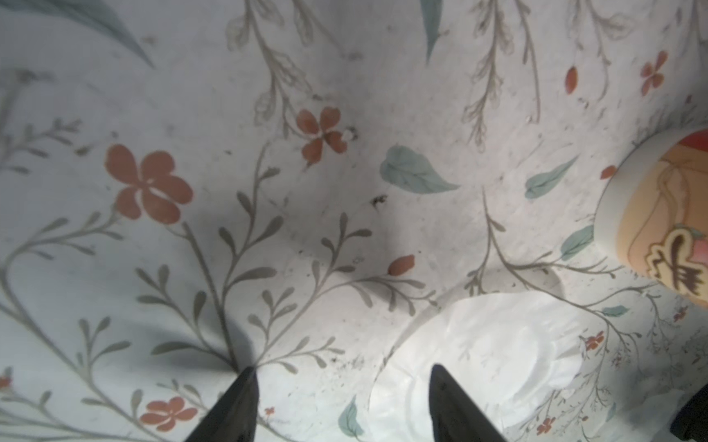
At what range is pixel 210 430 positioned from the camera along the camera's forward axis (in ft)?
0.215

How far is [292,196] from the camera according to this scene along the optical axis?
8.0 centimetres

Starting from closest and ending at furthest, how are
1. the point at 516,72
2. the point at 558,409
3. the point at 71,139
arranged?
the point at 71,139, the point at 516,72, the point at 558,409

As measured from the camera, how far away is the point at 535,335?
154 millimetres

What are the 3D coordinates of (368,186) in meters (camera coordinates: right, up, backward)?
(0.004, 0.010, -0.088)

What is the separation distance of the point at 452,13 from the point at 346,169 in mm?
49

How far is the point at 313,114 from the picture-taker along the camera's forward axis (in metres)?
0.074

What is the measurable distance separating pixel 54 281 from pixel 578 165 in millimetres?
180

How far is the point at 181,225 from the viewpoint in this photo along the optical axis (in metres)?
0.073

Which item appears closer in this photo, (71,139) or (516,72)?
(71,139)

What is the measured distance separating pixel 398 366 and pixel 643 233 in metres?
0.113

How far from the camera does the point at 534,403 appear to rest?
184 millimetres

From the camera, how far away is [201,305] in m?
0.083

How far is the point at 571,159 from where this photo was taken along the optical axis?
4.52 inches

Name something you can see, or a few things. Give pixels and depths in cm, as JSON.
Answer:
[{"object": "leak-proof paper", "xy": [480, 361], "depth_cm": 14.6}]

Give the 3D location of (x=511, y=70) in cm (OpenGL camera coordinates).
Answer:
(5.0, 4.5, -9.1)

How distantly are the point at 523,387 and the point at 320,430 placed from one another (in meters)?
0.127

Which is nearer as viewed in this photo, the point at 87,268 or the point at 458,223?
the point at 87,268
